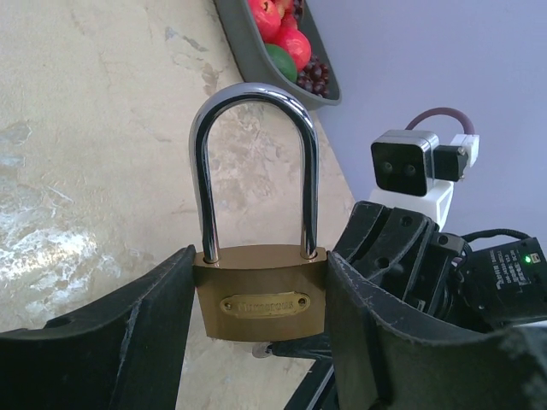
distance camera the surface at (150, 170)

Approximately 32.4 cm

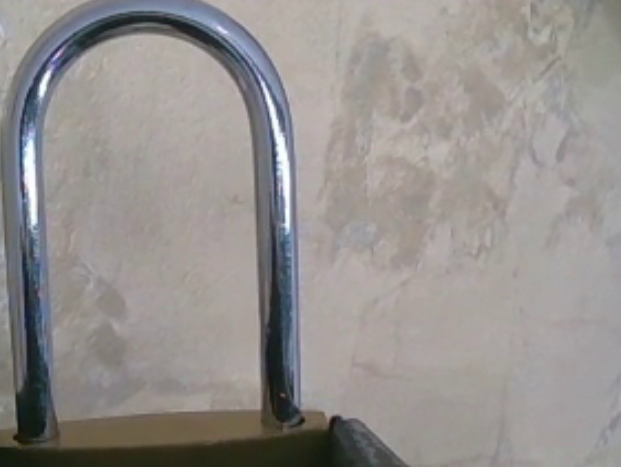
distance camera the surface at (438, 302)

Approximately 37.0 cm

